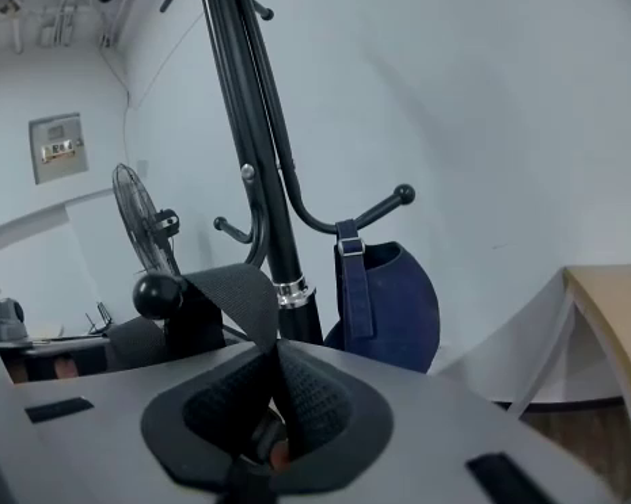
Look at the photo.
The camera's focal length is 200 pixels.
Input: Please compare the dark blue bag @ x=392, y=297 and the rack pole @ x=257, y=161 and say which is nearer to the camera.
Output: rack pole
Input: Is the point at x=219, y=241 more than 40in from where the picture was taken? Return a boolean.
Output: True
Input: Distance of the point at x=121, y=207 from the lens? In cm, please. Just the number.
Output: 81.4
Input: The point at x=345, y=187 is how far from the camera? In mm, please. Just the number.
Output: 726
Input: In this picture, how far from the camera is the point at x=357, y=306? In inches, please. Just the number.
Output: 7.1
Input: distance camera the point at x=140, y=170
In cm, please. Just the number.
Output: 136.7
